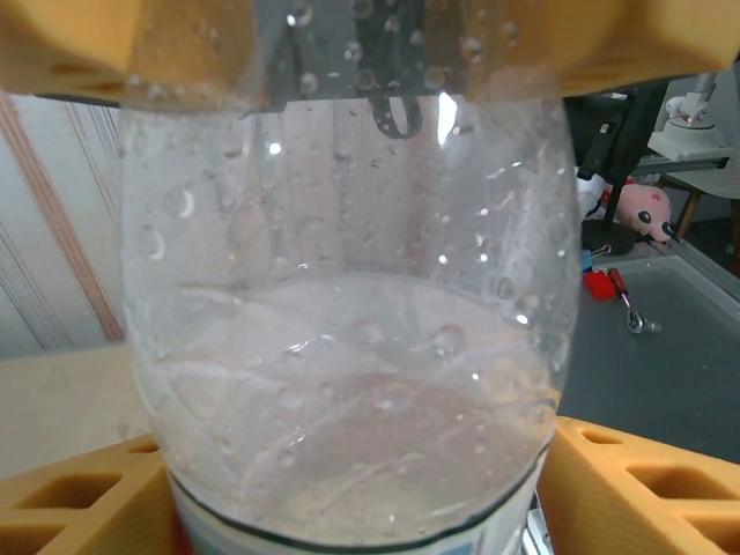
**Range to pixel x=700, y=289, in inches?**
29.4 inches

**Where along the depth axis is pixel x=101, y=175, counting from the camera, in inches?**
23.8 inches

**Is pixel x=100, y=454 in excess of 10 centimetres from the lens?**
nope

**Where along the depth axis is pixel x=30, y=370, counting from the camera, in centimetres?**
65.4 centimetres

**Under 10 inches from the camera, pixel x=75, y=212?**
nope

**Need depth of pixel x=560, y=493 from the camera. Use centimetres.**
8.2 centimetres

